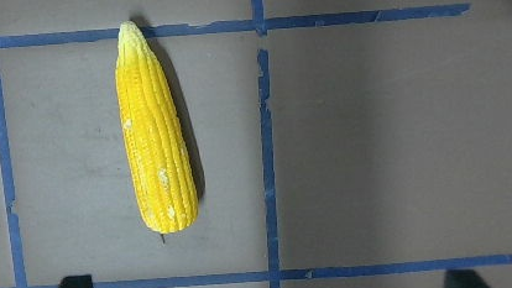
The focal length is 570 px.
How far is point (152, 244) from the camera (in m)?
0.540
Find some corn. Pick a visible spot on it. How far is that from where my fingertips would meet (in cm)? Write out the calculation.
Where the fingertips would meet: at (264, 286), depth ≈ 16.0 cm
Corn: at (157, 153), depth ≈ 49.6 cm
Ahead = object depth − fingertip depth = 49.6 − 16.0 = 33.6 cm
Right of the fingertips ≈ -6.8 cm
Down from the fingertips ≈ 0.7 cm
Distance = √(ahead² + right² + down²) = √(33.6² + (-6.8)² + 0.7²) = 34.3 cm
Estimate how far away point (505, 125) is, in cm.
51.9
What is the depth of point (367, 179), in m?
0.528
